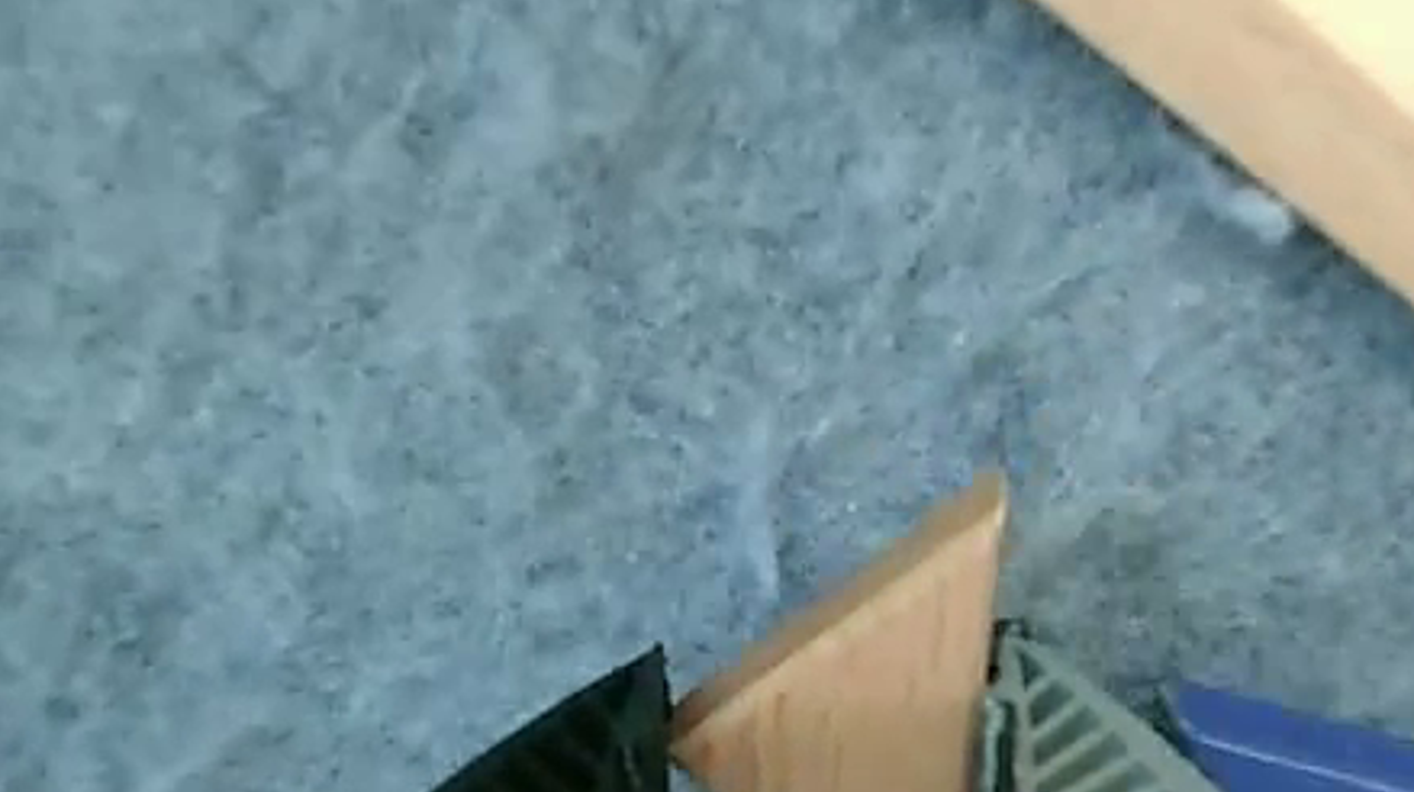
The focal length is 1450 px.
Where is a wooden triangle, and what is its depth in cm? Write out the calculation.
Location: (835, 742)
Endpoints: (683, 700), (977, 735)
Size in the image = sqrt((977 - 683)^2 + (735 - 700)^2) = 296 px
Physical size ≈ 2.5 cm
Depth = focal length * physical size / size in the image = 1450 * 2.5 / 296 = 12.2 cm
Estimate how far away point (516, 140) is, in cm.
11.2
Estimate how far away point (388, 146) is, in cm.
11.2
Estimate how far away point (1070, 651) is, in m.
0.136
